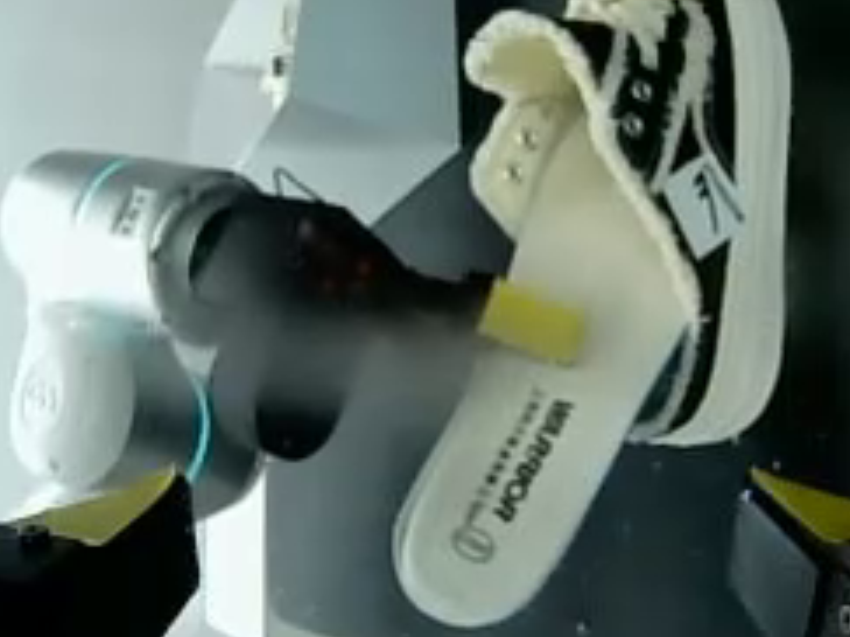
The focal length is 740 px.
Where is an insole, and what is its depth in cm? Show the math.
Location: (515, 467)
Edge pixels: (475, 359), (630, 423)
Apparent size = sqrt((630 - 475)**2 + (423 - 359)**2) = 168 px
Physical size ~ 6.6 cm
Depth = focal length * physical size / apparent size = 740 * 6.6 / 168 = 29.1 cm
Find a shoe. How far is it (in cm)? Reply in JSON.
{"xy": [669, 54], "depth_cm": 29.5}
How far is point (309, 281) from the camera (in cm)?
30.7
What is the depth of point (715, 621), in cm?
27.9
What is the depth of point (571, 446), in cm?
26.5
